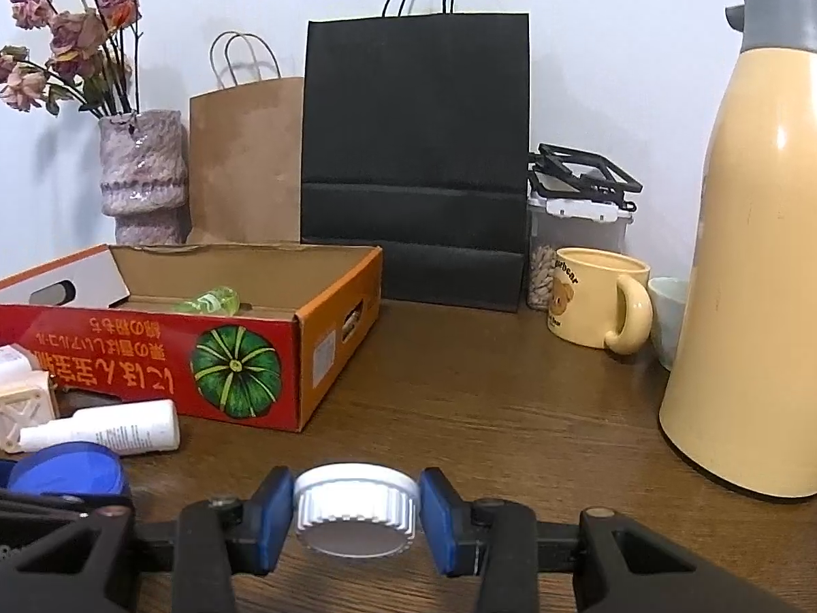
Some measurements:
If the white ribbed cap near (357, 511) should be pushed away from the small white bottle near (130, 428), do the fingers go on its left or right side in the camera image? Answer in JSON.
Answer: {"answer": "left"}
Would the NumPy slice img[:, :img.shape[1] // 2] include the green bottle near (220, 300)? Answer in JSON.
Answer: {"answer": "yes"}
